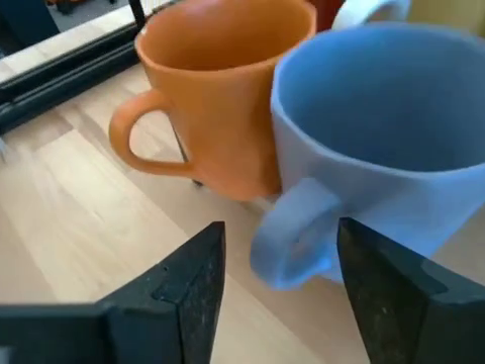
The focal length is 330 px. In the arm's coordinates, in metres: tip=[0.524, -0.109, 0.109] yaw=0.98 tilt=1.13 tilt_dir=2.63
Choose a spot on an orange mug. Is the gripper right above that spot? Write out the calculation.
Orange mug: at (213, 43)
Going straight down, the gripper lands at: (282, 239)
Error right in the image ≈ -0.029 m
Error up in the image ≈ 0.118 m
Image right, in the arm's axes = (cos(yaw), sin(yaw)) = (cos(0.98), sin(0.98)) = (0.557, 0.830)
Image up, in the arm's axes = (-sin(yaw), cos(yaw)) = (-0.830, 0.557)
Move = error right × image right + error up × image up = -0.029 × (0.557, 0.830) + 0.118 × (-0.830, 0.557) = (-0.114, 0.042) m
New position = tip + move = (0.524, -0.109) + (-0.114, 0.042) = (0.410, -0.067) m
Length of the move = √((-0.114)² + 0.042²) = 0.121 m
Lined up (within 0.02 m)? 0.121 ≥ 0.02, so no
